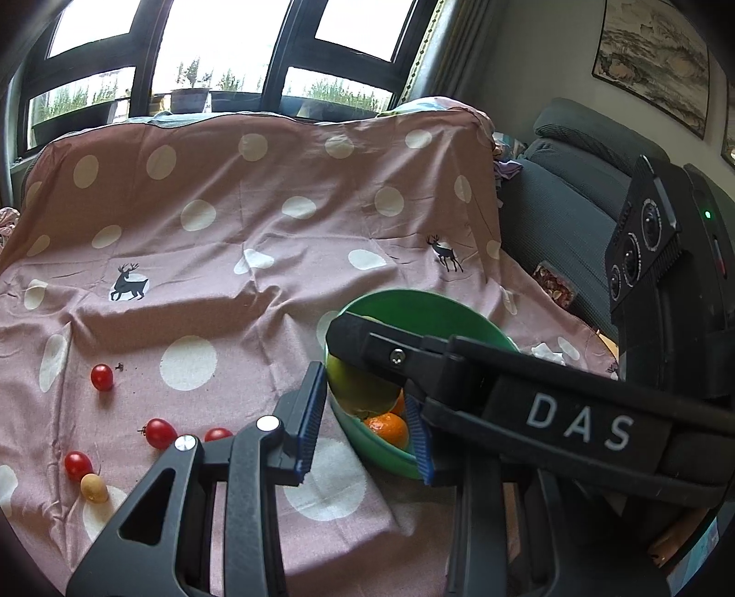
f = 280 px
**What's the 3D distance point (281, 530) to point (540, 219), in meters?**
0.825 metres.

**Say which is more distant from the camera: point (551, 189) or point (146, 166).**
Point (551, 189).

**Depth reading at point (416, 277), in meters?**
0.486 metres.

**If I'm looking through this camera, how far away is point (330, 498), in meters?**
0.170 metres.

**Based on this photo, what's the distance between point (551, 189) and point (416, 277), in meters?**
0.569 metres.

